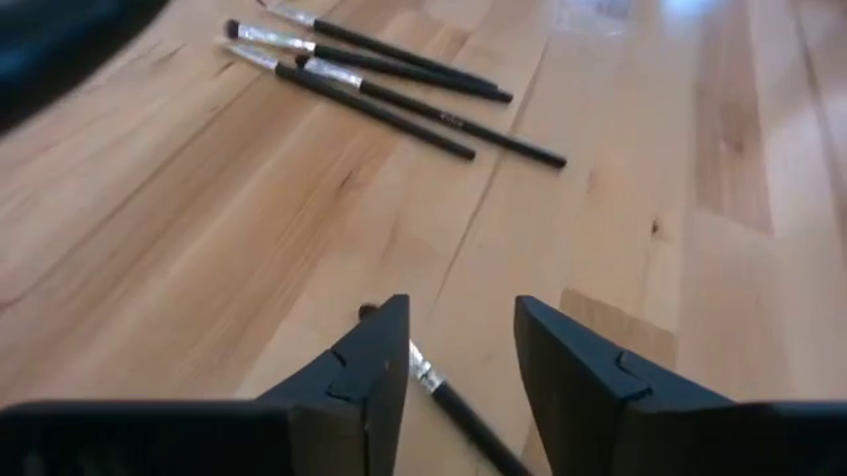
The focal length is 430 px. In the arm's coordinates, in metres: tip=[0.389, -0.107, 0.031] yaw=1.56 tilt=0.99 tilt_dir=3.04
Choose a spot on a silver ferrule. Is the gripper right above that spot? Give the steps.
Silver ferrule: at (421, 370)
Spot straight below the gripper: (441, 370)
Error right in the image ≈ -0.007 m
Error up in the image ≈ 0.000 m
Image right, in the arm's axes = (cos(yaw), sin(yaw)) = (cos(1.56), sin(1.56)) = (0.011, 1.000)
Image up, in the arm's axes = (-sin(yaw), cos(yaw)) = (-1.000, 0.011)
Move = error right × image right + error up × image up = -0.007 × (0.011, 1.000) + 0.000 × (-1.000, 0.011) = (0.000, -0.007) m
Goal = tip + move = (0.389, -0.107) + (0.000, -0.007) = (0.389, -0.114) m
Length of the move = √(0.000² + (-0.007)²) = 0.007 m
Lined up (within 0.02 m)? 0.007 < 0.02, so yes
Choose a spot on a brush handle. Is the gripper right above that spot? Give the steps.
Brush handle: at (293, 74)
Spot straight below the gripper: (441, 370)
Error right in the image ≈ -0.070 m
Error up in the image ≈ 0.137 m
Image right, in the arm's axes = (cos(yaw), sin(yaw)) = (cos(1.56), sin(1.56)) = (0.011, 1.000)
Image up, in the arm's axes = (-sin(yaw), cos(yaw)) = (-1.000, 0.011)
Move = error right × image right + error up × image up = -0.070 × (0.011, 1.000) + 0.137 × (-1.000, 0.011) = (-0.138, -0.068) m
Goal = tip + move = (0.389, -0.107) + (-0.138, -0.068) = (0.251, -0.175) m
Length of the move = √((-0.138)² + (-0.068)²) = 0.154 m
Lined up (within 0.02 m)? 0.154 ≥ 0.02, so no
